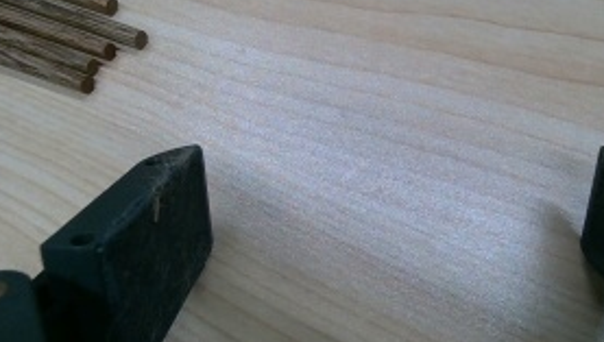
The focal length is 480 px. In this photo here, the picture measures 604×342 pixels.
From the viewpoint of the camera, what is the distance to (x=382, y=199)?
0.105 m

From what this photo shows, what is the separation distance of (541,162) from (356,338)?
58 millimetres

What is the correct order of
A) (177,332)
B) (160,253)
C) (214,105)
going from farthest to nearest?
(214,105), (177,332), (160,253)

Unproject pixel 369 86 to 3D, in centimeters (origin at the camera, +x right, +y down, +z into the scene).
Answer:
(1.7, -2.1, 11.8)

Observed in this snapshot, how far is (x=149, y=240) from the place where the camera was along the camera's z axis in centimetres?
7.2

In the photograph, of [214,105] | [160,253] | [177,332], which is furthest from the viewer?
[214,105]

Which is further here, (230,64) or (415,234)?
(230,64)

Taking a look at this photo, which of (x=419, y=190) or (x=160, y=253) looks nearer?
(x=160, y=253)

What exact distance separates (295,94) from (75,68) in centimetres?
5.6

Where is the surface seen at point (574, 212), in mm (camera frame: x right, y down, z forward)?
(61, 9, 99)

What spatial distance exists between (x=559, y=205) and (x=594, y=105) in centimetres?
3.0

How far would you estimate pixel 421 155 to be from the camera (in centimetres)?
10.9

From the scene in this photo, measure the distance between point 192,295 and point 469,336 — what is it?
0.057 metres

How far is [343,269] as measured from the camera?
10.0 cm

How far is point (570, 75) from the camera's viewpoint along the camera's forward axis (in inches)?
4.47

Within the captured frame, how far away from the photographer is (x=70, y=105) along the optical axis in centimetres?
12.4

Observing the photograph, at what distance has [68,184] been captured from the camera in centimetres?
11.5

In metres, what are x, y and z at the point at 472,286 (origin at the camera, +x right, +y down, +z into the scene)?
(0.035, 0.024, 0.095)

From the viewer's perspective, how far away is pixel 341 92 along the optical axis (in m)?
0.118

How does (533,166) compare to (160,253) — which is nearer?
(160,253)

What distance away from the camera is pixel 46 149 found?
0.119 m

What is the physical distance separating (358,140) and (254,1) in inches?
2.08

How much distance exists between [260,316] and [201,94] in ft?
0.186
